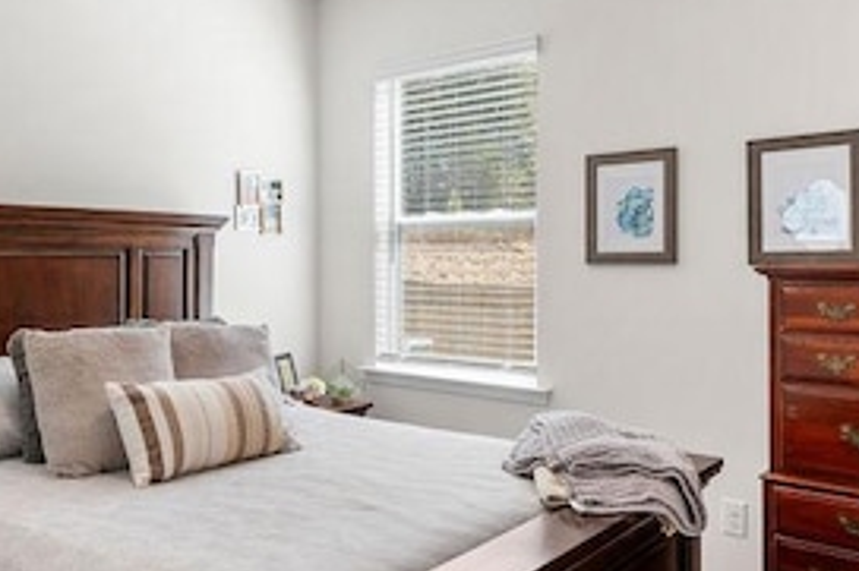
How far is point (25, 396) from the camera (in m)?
2.571
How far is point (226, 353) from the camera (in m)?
3.037
